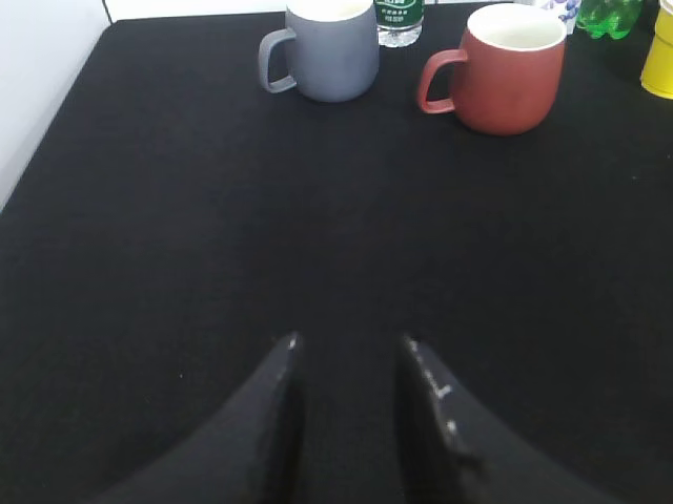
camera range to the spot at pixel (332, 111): 485 mm
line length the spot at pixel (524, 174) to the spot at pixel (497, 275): 110 mm
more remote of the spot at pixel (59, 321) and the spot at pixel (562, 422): the spot at pixel (59, 321)
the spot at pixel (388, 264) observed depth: 359 mm
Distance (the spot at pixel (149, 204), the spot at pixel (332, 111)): 186 mm
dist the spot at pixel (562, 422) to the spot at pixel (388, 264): 141 mm
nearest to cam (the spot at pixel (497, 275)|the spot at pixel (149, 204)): the spot at pixel (497, 275)
